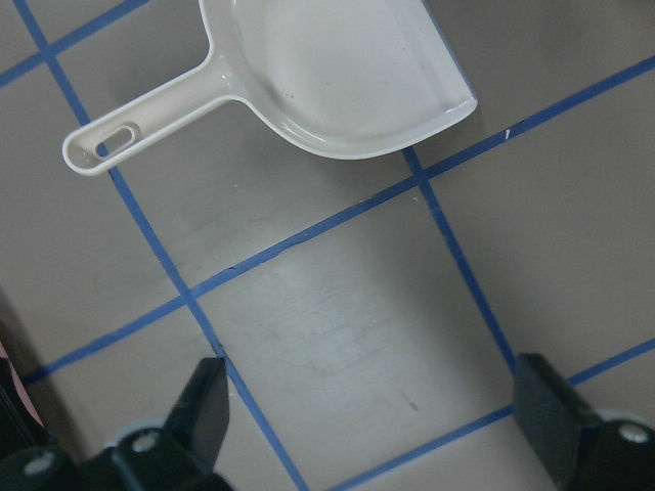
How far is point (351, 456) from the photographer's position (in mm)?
468

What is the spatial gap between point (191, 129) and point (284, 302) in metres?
0.174

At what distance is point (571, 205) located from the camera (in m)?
0.421

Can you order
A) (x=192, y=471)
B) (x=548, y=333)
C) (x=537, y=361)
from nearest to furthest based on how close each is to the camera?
(x=192, y=471) → (x=537, y=361) → (x=548, y=333)

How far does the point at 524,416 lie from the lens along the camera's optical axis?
5.29 inches

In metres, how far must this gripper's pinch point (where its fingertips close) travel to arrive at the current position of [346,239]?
0.274

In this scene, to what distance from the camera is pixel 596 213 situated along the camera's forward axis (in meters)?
0.422

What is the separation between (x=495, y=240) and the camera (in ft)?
1.404

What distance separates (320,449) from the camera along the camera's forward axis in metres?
0.467

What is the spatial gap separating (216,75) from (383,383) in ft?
1.003

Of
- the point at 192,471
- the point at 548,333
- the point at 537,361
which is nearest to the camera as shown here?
the point at 192,471

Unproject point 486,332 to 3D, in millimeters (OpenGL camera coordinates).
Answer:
(140, -82, -443)

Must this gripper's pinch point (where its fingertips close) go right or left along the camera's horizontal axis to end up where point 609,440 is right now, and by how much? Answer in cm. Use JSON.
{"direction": "right", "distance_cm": 4.2}

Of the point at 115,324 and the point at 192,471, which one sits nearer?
the point at 192,471

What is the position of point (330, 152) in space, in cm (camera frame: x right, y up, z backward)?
(-0.4, 7.0, -36.7)

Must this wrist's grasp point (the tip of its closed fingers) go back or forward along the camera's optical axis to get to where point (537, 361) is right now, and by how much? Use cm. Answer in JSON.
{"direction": "back", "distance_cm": 2.7}

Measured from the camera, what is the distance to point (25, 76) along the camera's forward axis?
1.346ft

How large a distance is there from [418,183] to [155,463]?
360 millimetres

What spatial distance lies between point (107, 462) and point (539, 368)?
10.6cm

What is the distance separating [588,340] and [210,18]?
42.5 cm

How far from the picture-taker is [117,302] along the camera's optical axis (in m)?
0.444

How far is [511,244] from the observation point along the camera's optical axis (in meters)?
0.428

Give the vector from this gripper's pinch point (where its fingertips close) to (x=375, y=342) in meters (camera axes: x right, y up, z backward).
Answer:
(0.025, -0.053, -0.287)

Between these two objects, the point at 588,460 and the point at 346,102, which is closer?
the point at 588,460

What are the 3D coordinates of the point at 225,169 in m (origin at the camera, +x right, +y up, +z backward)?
(-0.097, 0.066, -0.421)

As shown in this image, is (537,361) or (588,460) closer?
(588,460)

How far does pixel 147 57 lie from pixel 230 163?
0.111m
